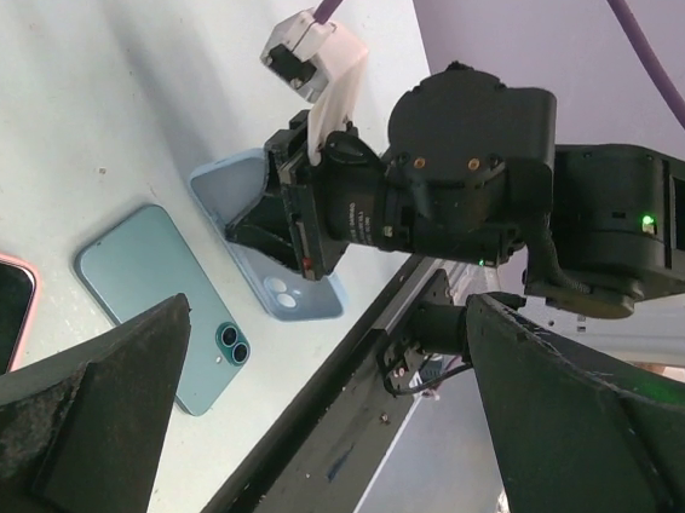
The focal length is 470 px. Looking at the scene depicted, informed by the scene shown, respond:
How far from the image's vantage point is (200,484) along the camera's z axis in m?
0.345

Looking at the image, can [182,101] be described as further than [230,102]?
No

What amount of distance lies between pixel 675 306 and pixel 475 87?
0.338 m

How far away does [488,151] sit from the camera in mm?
192

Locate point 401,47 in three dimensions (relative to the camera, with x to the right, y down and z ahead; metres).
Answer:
(0.077, -0.274, 0.615)

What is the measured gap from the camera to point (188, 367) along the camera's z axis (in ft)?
1.094

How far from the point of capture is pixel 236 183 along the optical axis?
328mm

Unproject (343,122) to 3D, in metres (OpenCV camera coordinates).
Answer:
(0.000, -0.082, 0.289)

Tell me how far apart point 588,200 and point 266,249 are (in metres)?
0.211

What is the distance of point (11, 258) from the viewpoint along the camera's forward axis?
0.801ft

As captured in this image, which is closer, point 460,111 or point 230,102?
point 460,111

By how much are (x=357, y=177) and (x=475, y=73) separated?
100 mm

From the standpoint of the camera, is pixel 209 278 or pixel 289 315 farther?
pixel 289 315

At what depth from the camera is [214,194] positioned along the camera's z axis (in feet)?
1.117

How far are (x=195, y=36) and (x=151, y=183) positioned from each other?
0.121 meters

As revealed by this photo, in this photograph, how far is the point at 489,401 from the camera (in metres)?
0.127

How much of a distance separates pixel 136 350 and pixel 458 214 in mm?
157

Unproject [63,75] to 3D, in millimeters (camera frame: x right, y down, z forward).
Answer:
(-165, -107, 271)

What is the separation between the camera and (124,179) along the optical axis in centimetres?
30.1

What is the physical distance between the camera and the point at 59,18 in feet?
0.884

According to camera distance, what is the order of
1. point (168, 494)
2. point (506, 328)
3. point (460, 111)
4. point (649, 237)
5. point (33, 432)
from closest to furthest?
point (33, 432), point (506, 328), point (460, 111), point (649, 237), point (168, 494)

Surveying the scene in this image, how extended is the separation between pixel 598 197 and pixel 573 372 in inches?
7.28

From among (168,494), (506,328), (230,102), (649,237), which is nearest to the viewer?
(506,328)
